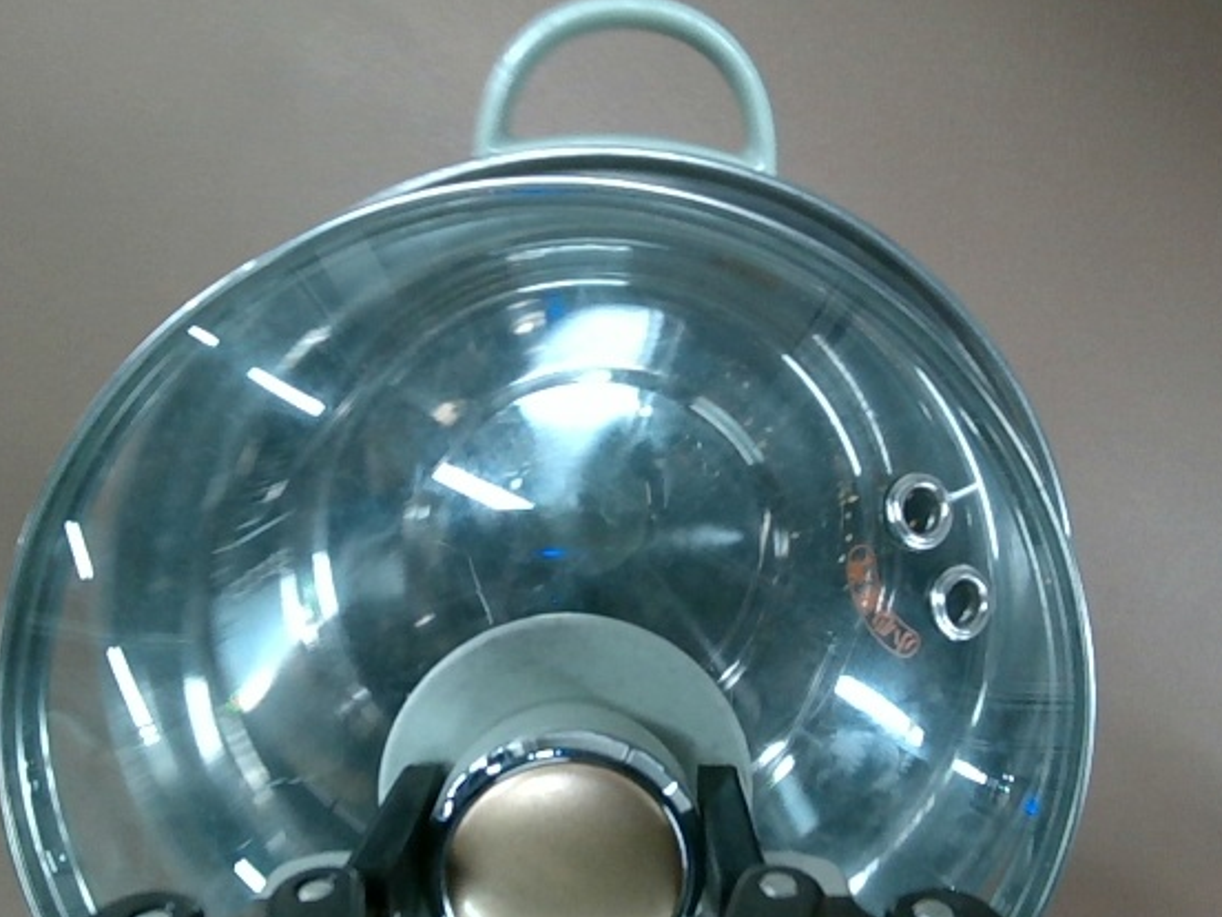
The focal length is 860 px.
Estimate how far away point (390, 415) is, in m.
0.189
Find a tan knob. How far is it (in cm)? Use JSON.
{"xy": [563, 867], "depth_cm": 13.4}
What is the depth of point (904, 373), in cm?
17.5
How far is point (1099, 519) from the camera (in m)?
0.363
